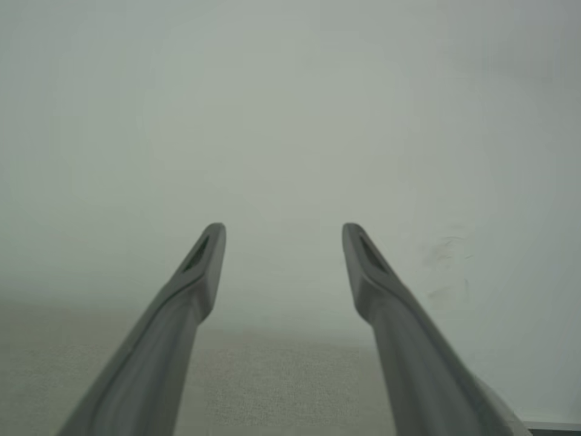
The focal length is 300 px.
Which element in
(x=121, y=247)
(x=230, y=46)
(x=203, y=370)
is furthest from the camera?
(x=121, y=247)

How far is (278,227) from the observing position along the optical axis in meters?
0.581

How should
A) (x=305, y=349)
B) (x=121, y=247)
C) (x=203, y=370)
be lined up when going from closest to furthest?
(x=203, y=370), (x=305, y=349), (x=121, y=247)

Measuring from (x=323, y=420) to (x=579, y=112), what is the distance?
67.1 cm

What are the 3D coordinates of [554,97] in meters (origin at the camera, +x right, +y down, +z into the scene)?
(0.471, -0.215, 0.522)

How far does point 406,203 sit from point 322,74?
28.3 cm

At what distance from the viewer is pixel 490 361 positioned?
645mm

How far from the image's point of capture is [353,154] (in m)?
0.548

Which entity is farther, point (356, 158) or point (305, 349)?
point (356, 158)

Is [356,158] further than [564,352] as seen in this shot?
No

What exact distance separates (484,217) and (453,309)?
197 millimetres

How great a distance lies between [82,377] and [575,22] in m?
0.902

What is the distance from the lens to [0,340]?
0.344 meters

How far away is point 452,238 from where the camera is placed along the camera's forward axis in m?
0.585

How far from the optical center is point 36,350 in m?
0.336

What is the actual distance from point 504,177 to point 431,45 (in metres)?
0.276

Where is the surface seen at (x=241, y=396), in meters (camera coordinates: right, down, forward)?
(-0.054, 0.195, 0.322)

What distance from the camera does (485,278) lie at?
60.3cm

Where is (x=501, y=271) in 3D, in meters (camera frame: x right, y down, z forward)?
(0.423, 0.107, 0.600)

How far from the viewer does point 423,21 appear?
0.495 m

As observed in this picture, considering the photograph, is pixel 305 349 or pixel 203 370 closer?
pixel 203 370

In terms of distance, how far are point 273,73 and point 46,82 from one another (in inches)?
16.86

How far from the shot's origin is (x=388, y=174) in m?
0.556
